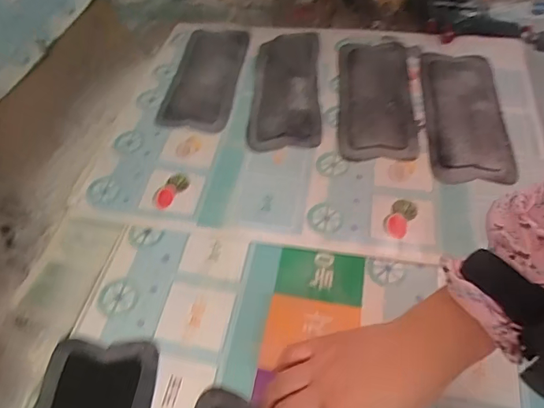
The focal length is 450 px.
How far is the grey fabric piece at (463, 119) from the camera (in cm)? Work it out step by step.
Opposite edges: (444, 54), (462, 183)
Actual size: about 16.5 cm
Size in pixels = sqrt((462 - 444)^2 + (183 - 54)^2) = 130 px
Depth = focal length * actual size / size in pixels = 450 * 16.5 / 130 = 57.1 cm
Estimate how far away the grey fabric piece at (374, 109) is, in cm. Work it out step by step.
Opposite edges: (380, 44), (380, 157)
Actual size: about 15.1 cm
Size in pixels = 157 - 44 = 113 px
Depth = focal length * actual size / size in pixels = 450 * 15.1 / 113 = 60.1 cm
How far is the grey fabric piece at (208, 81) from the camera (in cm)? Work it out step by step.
Opposite edges: (224, 31), (197, 130)
Actual size: about 14.6 cm
Size in pixels = sqrt((224 - 197)^2 + (130 - 31)^2) = 103 px
Depth = focal length * actual size / size in pixels = 450 * 14.6 / 103 = 63.8 cm
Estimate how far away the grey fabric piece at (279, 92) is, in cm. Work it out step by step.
Opposite edges: (279, 35), (282, 147)
Actual size: about 15.4 cm
Size in pixels = sqrt((282 - 279)^2 + (147 - 35)^2) = 112 px
Depth = focal length * actual size / size in pixels = 450 * 15.4 / 112 = 61.9 cm
